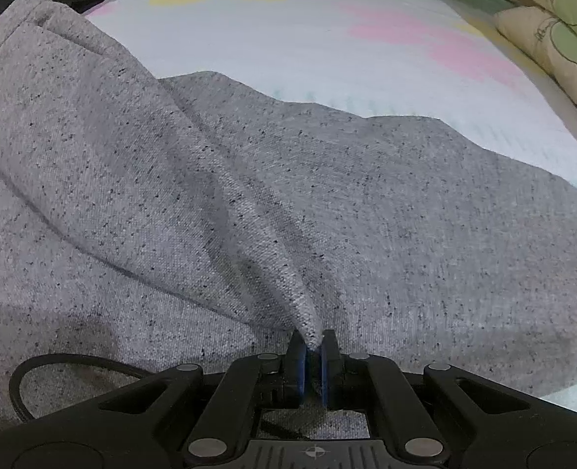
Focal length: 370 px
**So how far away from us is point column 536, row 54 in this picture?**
21.0 inches.

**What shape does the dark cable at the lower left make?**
It bends round in a smooth, rounded curve.

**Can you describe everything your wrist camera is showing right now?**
A large piece of grey fabric is spread out over a white surface with pink and yellow patches, and part of the fabric is bunched up between the tips of a black gripper. A dark cable curves across the lower left. A patterned, cushion-like item is partly visible in the upper right corner.

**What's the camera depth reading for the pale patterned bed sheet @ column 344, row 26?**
17.1 inches.

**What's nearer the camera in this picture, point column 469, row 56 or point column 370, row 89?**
Point column 370, row 89.

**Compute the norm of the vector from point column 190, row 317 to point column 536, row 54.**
29.7 inches.

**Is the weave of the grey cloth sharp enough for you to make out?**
Yes, its speckled texture is clear

